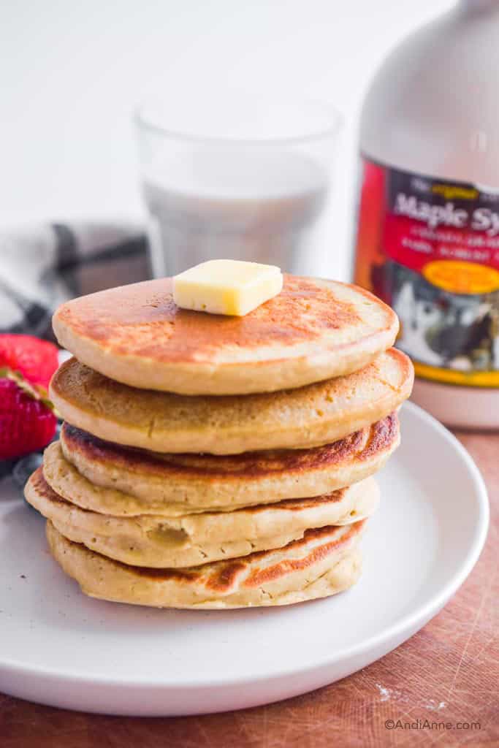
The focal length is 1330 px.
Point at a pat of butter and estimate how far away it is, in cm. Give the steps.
Location: (226, 286)
Opposite edges: (174, 291), (282, 282)
Size in pixels = sqrt((282 - 174)**2 + (291 - 282)**2) = 108 px
Real size ~ 3.4 cm
Distance = focal length * real size / size in pixels = 1330 * 3.4 / 108 = 41.9 cm
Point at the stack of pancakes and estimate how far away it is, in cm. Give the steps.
Location: (220, 443)
Opposite edges: (46, 516), (408, 366)
Size in pixels = sqrt((408 - 46)**2 + (516 - 366)**2) = 392 px
Real size ~ 12.0 cm
Distance = focal length * real size / size in pixels = 1330 * 12.0 / 392 = 40.7 cm
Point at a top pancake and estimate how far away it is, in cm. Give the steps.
Location: (223, 341)
Opposite edges: (58, 341), (397, 332)
Size in pixels = sqrt((397 - 58)**2 + (341 - 332)**2) = 339 px
Real size ~ 10.3 cm
Distance = focal length * real size / size in pixels = 1330 * 10.3 / 339 = 40.4 cm
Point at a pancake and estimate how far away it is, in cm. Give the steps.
Location: (232, 411)
Opposite edges: (62, 414), (409, 394)
Size in pixels = sqrt((409 - 62)**2 + (414 - 394)**2) = 348 px
Real size ~ 10.4 cm
Distance = focal length * real size / size in pixels = 1330 * 10.4 / 348 = 39.7 cm
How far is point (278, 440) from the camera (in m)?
0.39
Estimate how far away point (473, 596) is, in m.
0.46
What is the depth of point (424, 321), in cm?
57.6
